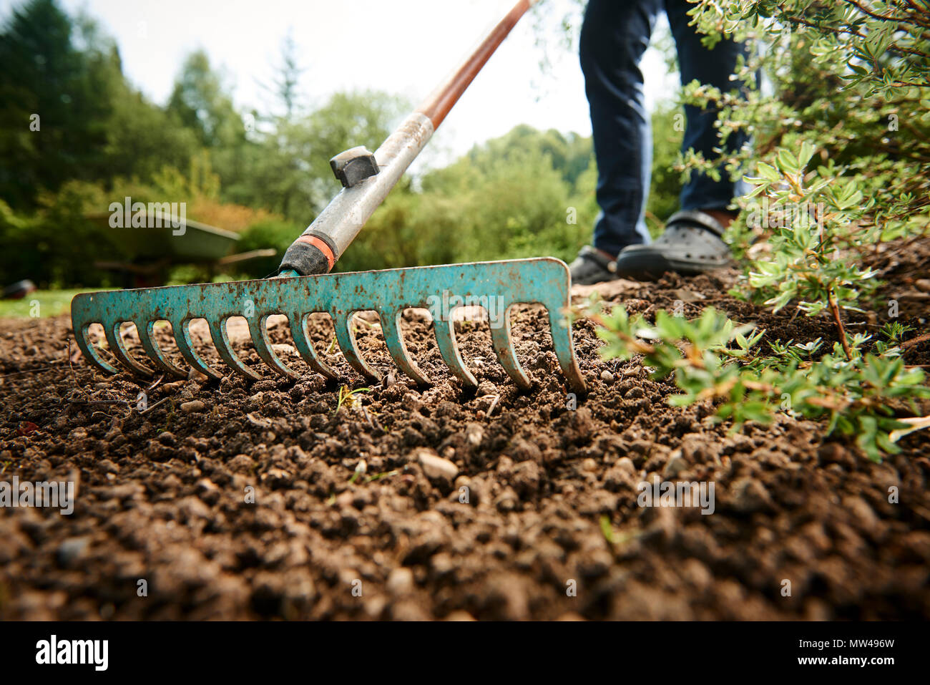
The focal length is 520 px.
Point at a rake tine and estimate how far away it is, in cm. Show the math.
Location: (566, 351)
Edges: (551, 309), (579, 393)
Apparent size = sqrt((579 - 551)**2 + (393 - 309)**2) = 89 px
Actual size ~ 5.5 cm
Depth = focal length * actual size / apparent size = 520 * 5.5 / 89 = 32.1 cm
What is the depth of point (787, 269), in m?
0.30
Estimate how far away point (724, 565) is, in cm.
20.7
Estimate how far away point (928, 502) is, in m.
0.23
